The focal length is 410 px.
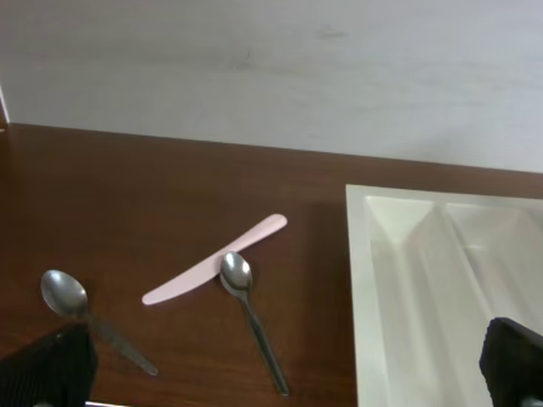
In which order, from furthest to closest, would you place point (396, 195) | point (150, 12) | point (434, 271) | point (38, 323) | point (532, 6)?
point (150, 12) > point (532, 6) > point (396, 195) > point (434, 271) > point (38, 323)

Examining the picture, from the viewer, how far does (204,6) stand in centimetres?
55.4

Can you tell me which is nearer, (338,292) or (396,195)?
(338,292)

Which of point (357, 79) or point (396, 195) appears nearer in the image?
point (396, 195)

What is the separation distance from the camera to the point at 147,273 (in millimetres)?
376

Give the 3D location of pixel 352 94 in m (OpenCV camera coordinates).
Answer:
(0.113, -0.153, 0.571)

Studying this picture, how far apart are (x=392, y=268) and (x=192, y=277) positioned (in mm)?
186

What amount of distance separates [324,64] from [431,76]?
14.6cm

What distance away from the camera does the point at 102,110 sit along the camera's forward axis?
655 mm

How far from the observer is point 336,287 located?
1.193 ft

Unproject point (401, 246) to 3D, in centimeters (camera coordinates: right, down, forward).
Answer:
(13.3, 4.4, 41.6)

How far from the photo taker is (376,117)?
0.58 metres

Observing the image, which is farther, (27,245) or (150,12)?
(150,12)

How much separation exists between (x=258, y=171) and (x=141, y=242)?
197 mm

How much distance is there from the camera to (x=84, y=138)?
0.65 metres

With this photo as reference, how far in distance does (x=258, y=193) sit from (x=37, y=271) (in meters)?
0.24

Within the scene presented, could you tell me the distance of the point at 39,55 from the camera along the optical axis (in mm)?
633

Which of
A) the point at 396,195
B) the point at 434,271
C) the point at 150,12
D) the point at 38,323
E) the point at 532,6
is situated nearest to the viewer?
the point at 38,323

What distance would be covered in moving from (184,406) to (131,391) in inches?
1.50

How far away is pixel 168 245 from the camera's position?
16.24 inches

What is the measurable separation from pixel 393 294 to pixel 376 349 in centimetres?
12.1

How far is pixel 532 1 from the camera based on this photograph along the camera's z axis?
479mm

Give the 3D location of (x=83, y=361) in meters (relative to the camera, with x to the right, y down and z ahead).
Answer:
(-0.042, 0.035, 0.094)
